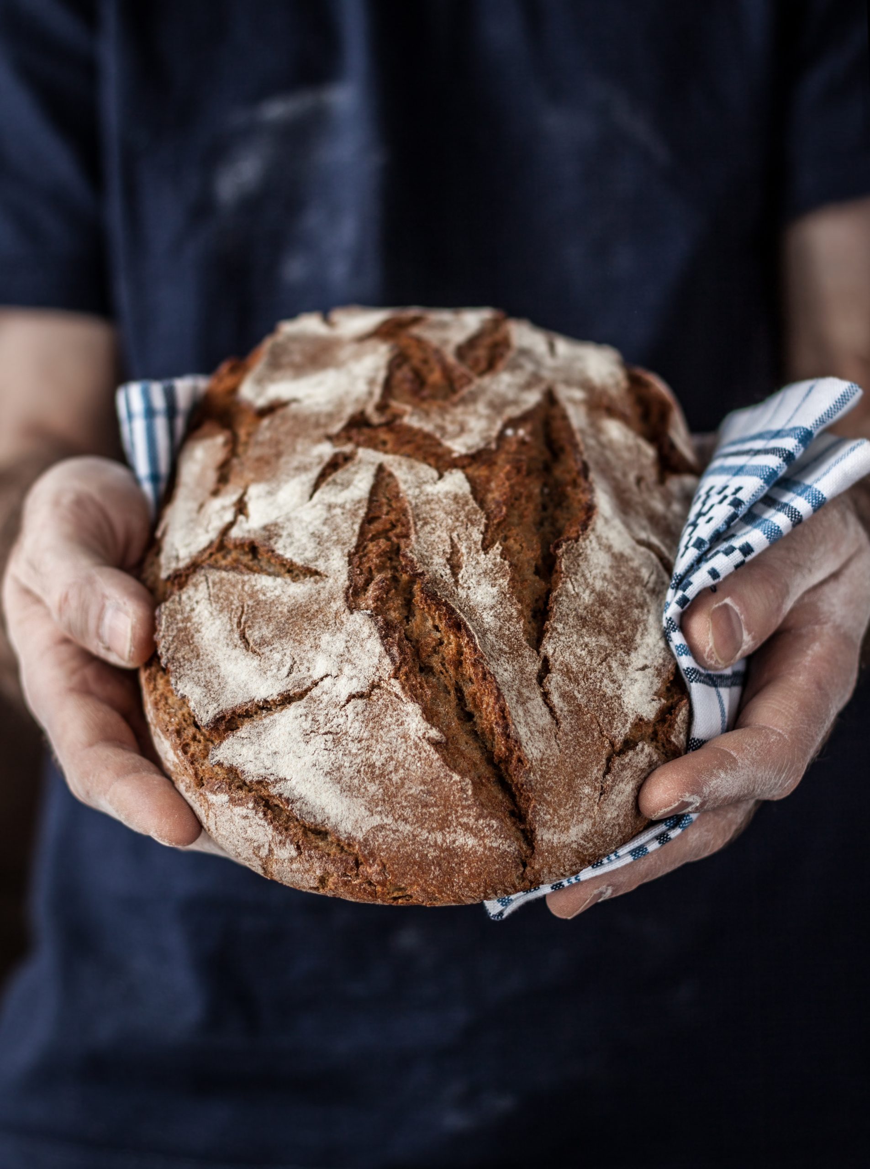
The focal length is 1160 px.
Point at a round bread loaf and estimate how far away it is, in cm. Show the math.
Position in the image: (418, 603)
Opposite edges: (361, 898), (478, 309)
Size in the image = sqrt((478 - 361)^2 + (898 - 309)^2) = 601 px
Actual size ≈ 21.5 cm
Depth = focal length * actual size / size in the image = 1160 * 21.5 / 601 = 41.5 cm
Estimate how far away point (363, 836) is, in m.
0.39
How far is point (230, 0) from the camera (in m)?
0.61
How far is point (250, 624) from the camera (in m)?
0.41
